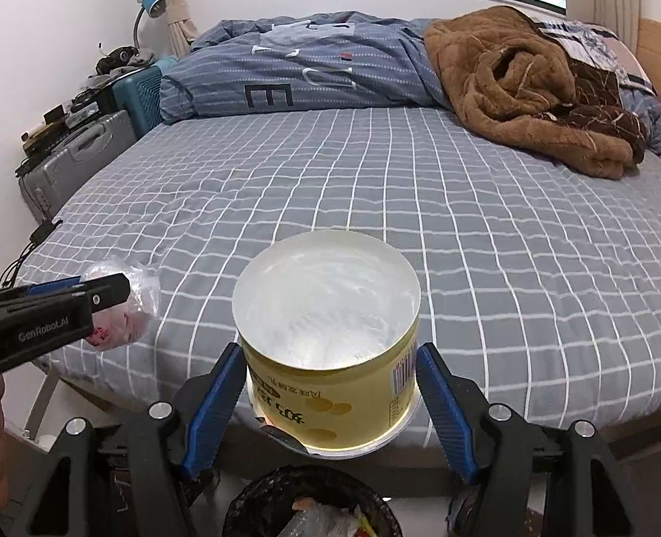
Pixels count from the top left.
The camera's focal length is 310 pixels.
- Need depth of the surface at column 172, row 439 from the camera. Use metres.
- 0.066 metres.
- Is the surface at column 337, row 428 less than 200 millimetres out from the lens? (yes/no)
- Yes.
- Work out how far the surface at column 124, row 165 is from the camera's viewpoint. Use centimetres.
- 72.6 centimetres.
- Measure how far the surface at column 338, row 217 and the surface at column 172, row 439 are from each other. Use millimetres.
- 395 millimetres.
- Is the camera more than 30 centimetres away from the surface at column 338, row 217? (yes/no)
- Yes.
